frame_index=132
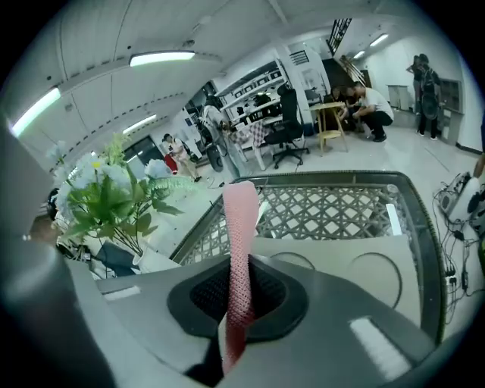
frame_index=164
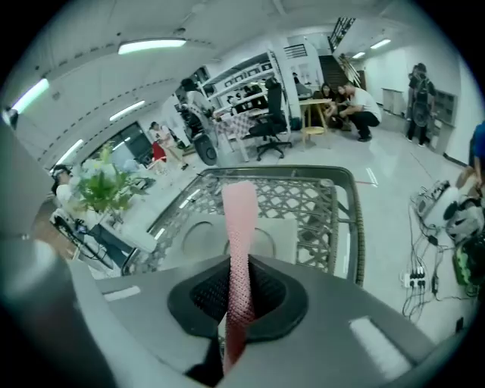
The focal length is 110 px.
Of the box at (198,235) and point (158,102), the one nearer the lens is the box at (198,235).
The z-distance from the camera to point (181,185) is 2.42 m.
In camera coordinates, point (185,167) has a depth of 3.20 m.
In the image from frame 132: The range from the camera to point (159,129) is 3.95 m.
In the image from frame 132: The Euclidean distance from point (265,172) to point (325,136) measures 1.04 m.
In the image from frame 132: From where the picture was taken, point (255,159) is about 2.42 m away.
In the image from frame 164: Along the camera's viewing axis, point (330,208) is 0.22 m out.
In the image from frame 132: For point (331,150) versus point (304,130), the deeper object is point (304,130).
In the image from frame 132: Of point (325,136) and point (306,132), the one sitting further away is point (306,132).
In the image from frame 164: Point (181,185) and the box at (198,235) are 2.58 m apart.
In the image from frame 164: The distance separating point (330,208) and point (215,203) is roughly 0.34 m.
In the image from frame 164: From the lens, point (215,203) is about 0.39 m away.
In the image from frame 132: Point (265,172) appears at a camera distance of 1.83 m.
